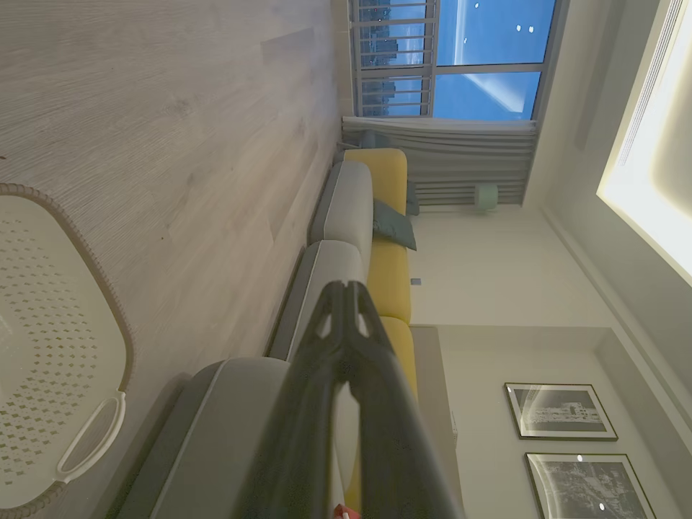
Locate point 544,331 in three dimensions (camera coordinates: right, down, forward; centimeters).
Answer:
(159.9, 58.7, 279.8)

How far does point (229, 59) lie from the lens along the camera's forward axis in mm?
1120

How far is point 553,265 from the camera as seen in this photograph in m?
3.36

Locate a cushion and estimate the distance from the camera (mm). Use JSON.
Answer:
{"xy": [395, 225], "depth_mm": 3172}

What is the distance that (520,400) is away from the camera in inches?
103.38

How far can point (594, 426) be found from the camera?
8.049ft

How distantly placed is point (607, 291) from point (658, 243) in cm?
61.5

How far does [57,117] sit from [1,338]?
33.2 centimetres

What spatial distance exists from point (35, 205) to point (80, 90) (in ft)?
1.10

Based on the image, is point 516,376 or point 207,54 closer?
point 207,54

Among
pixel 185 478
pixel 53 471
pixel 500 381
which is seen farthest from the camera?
pixel 500 381

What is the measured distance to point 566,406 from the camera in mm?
2579

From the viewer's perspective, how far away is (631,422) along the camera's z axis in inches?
96.61

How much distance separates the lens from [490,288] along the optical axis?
313.2 cm

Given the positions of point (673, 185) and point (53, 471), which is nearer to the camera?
point (53, 471)

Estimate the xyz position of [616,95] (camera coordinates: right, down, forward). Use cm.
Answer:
(245.9, -149.3, 302.1)

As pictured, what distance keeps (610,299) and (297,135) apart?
2.93 m

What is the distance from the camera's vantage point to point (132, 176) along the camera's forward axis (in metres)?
0.70
